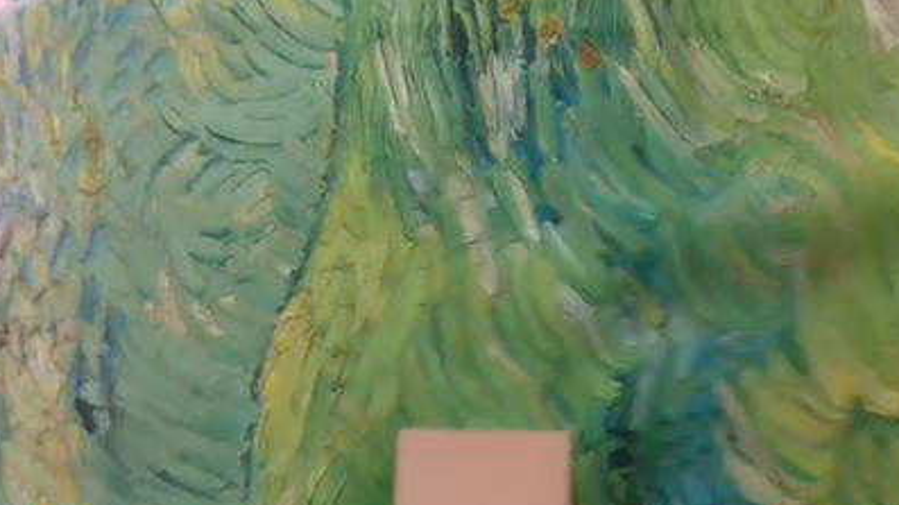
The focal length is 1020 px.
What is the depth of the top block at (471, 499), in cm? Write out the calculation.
Real size ≈ 5.9 cm
Opposite edges: (395, 499), (569, 499)
Size in the image = 569 - 395 = 174 px
Depth = focal length * real size / size in the image = 1020 * 5.9 / 174 = 34.6 cm
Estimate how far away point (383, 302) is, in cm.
41.8
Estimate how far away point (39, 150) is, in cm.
42.0
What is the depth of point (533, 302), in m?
0.421
